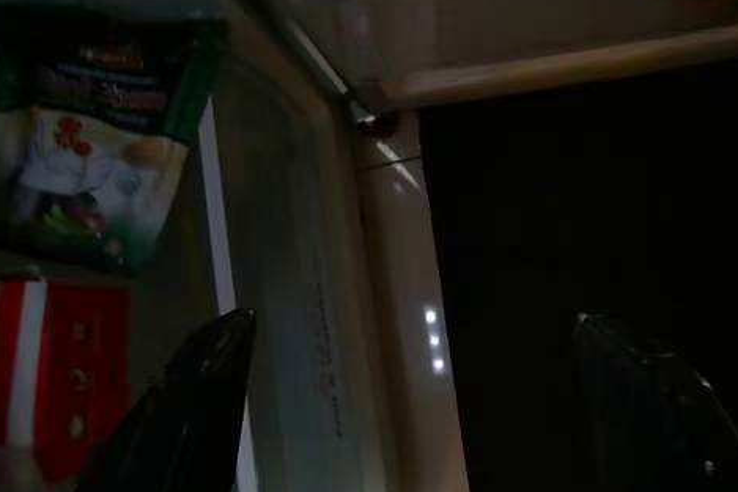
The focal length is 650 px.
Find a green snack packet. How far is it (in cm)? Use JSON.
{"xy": [99, 99], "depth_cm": 40.0}
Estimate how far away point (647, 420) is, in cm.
8.4
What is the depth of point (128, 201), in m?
0.39
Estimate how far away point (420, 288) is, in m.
0.66
